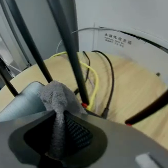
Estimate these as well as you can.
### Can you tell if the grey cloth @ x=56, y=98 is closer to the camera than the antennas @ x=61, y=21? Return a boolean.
False

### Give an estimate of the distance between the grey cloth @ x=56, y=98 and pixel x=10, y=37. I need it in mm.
289 mm

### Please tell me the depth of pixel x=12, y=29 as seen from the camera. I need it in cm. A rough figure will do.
16 cm

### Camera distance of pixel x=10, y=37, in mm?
156 mm

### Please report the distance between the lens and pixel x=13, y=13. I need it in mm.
47 mm

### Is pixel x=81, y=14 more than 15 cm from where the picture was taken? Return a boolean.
True

